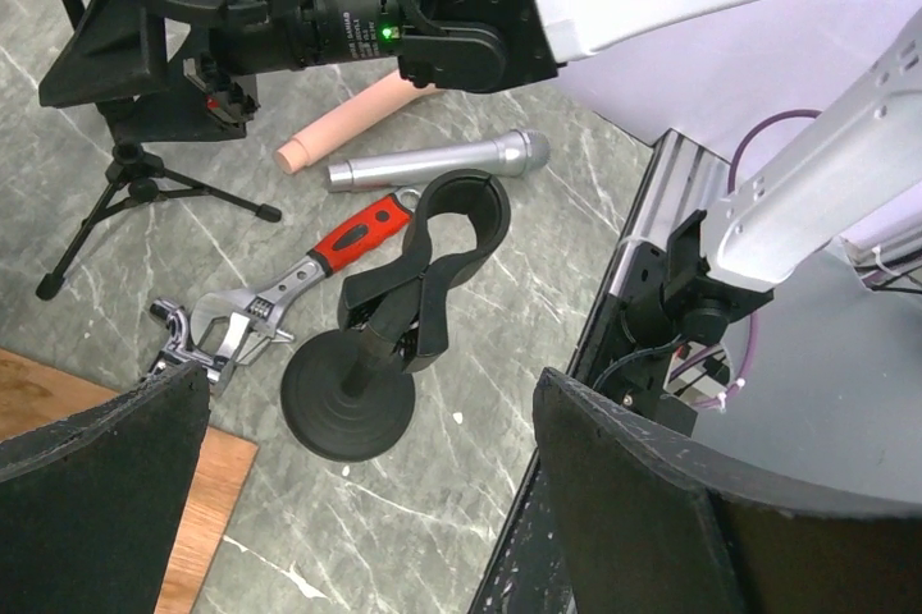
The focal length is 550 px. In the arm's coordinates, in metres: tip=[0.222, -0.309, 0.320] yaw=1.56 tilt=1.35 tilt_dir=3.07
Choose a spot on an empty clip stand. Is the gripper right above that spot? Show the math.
Empty clip stand: pixel (389, 333)
Where the gripper would land: (288, 507)
Offset right in the image ≈ 0.022 m
Offset up in the image ≈ 0.046 m
Image right, in the arm's axes = (cos(yaw), sin(yaw)) = (cos(1.56), sin(1.56)) = (0.011, 1.000)
Image up, in the arm's axes = (-sin(yaw), cos(yaw)) = (-1.000, 0.011)
Move = offset right × image right + offset up × image up = 0.022 × (0.011, 1.000) + 0.046 × (-1.000, 0.011) = (-0.046, 0.023) m
New position = tip + move = (0.222, -0.309) + (-0.046, 0.023) = (0.176, -0.286) m
Length of the move = √((-0.046)² + 0.023²) = 0.051 m
Lined up (within 0.02 m)? 0.051 ≥ 0.02, so no
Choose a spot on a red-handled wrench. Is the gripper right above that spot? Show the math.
Red-handled wrench: pixel (286, 287)
Where the gripper would land: (288, 507)
Offset right in the image ≈ -0.019 m
Offset up in the image ≈ 0.176 m
Image right, in the arm's axes = (cos(yaw), sin(yaw)) = (cos(1.56), sin(1.56)) = (0.011, 1.000)
Image up, in the arm's axes = (-sin(yaw), cos(yaw)) = (-1.000, 0.011)
Move = offset right × image right + offset up × image up = -0.019 × (0.011, 1.000) + 0.176 × (-1.000, 0.011) = (-0.176, -0.017) m
New position = tip + move = (0.222, -0.309) + (-0.176, -0.017) = (0.046, -0.326) m
Length of the move = √((-0.176)² + (-0.017)²) = 0.177 m
Lined up (within 0.02 m)? 0.177 ≥ 0.02, so no
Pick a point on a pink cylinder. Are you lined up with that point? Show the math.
Pink cylinder: pixel (346, 122)
Where the gripper would land: (288, 507)
Offset right in the image ≈ 0.021 m
Offset up in the image ≈ 0.352 m
Image right, in the arm's axes = (cos(yaw), sin(yaw)) = (cos(1.56), sin(1.56)) = (0.011, 1.000)
Image up, in the arm's axes = (-sin(yaw), cos(yaw)) = (-1.000, 0.011)
Move = offset right × image right + offset up × image up = 0.021 × (0.011, 1.000) + 0.352 × (-1.000, 0.011) = (-0.352, 0.025) m
New position = tip + move = (0.222, -0.309) + (-0.352, 0.025) = (-0.130, -0.284) m
Length of the move = √((-0.352)² + 0.025²) = 0.353 m
Lined up (within 0.02 m)? 0.353 ≥ 0.02, so no
